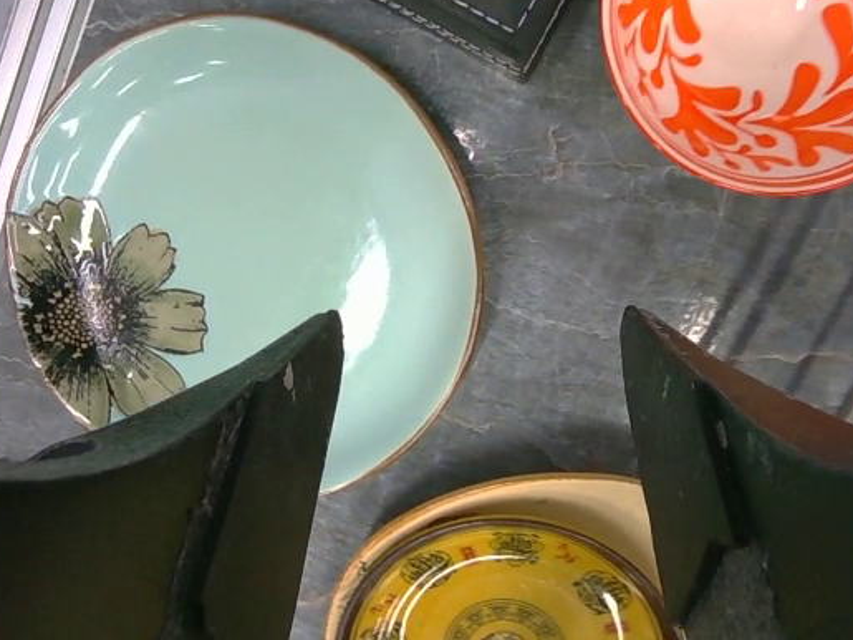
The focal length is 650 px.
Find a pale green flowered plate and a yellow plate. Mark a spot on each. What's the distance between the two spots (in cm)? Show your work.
Pale green flowered plate: pixel (234, 179), depth ≈ 26.8 cm
Yellow plate: pixel (472, 577), depth ≈ 27.9 cm
Gap across the image ≈ 19.7 cm
Depth gap = 27.9 - 26.8 = 1.1 cm
Total distance = √(gap across the image² + depth gap²) = √(19.7² + 1.1²) = 19.7 cm
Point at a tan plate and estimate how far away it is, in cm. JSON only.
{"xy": [602, 506], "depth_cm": 26.2}
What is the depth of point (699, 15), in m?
0.237
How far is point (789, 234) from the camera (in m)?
0.262
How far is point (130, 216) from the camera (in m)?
0.273
